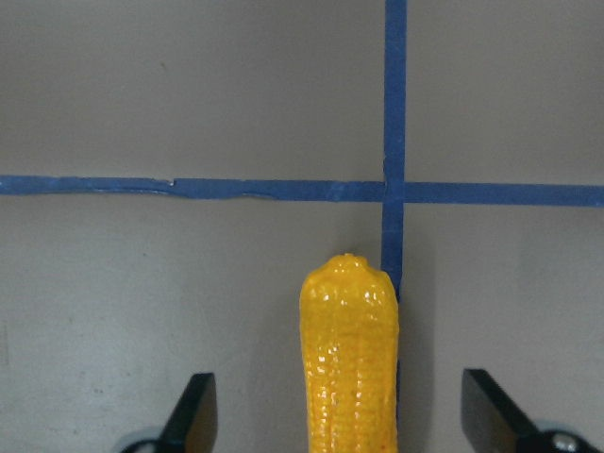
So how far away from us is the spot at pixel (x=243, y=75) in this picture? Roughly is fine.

About 202 mm.

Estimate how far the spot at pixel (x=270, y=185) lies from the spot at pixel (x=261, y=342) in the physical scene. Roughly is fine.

About 75 mm.

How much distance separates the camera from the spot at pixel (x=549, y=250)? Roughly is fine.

About 199 mm.

